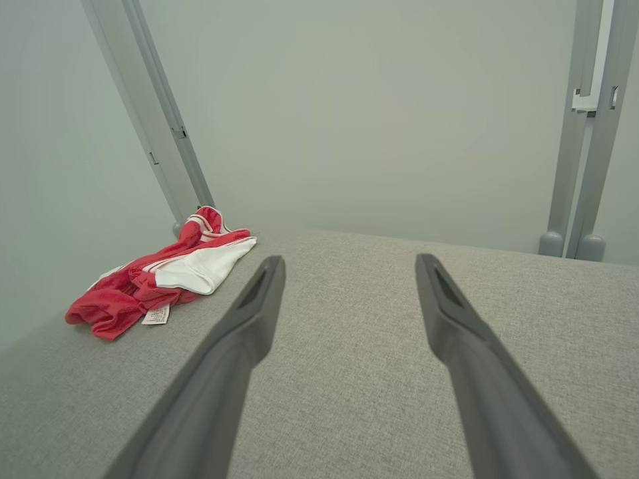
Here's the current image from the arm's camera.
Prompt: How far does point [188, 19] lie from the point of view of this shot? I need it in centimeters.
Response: It's 81.7 cm away.

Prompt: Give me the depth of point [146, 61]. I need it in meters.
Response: Roughly 0.910 m.

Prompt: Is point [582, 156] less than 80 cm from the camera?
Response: yes

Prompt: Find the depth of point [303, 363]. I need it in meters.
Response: Close to 0.286 m.

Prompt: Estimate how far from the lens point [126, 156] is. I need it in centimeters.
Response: Somewhere near 88.5 cm.

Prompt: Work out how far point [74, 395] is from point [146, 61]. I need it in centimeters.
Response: Estimated: 90.2 cm.

